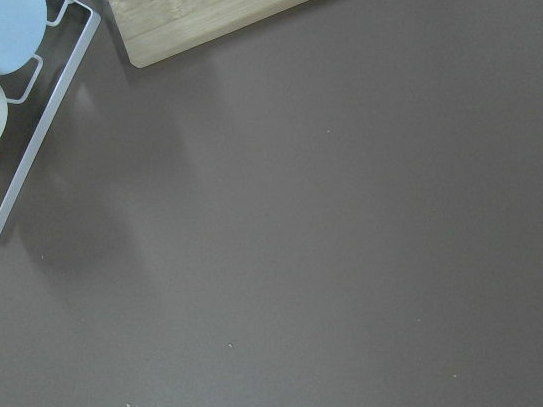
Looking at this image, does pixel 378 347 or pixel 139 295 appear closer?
pixel 378 347

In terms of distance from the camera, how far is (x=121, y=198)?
15.96 inches

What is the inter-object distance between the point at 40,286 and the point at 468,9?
43.1 centimetres

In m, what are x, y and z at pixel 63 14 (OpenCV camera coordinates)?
(-0.178, -0.162, 0.401)

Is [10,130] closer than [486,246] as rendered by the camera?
No

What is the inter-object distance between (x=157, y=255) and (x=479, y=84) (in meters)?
0.300

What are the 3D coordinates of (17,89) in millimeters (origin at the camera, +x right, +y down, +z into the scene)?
(-218, -98, 403)

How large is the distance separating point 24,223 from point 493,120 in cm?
40.8

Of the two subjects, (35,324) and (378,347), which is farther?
(35,324)

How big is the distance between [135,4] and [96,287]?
243 millimetres

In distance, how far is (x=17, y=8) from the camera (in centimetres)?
30.7

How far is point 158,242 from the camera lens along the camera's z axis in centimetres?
40.3

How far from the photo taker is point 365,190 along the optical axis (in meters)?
0.379

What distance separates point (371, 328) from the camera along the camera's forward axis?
38.2cm

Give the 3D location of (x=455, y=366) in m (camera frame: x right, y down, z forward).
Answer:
(0.150, 0.133, 0.375)

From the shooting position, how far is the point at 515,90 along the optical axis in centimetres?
36.1

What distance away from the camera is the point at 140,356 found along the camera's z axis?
0.409 metres

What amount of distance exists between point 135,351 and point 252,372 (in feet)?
0.344

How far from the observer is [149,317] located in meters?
0.406

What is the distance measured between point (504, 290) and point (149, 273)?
0.295 metres

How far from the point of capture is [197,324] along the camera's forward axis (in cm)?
40.1
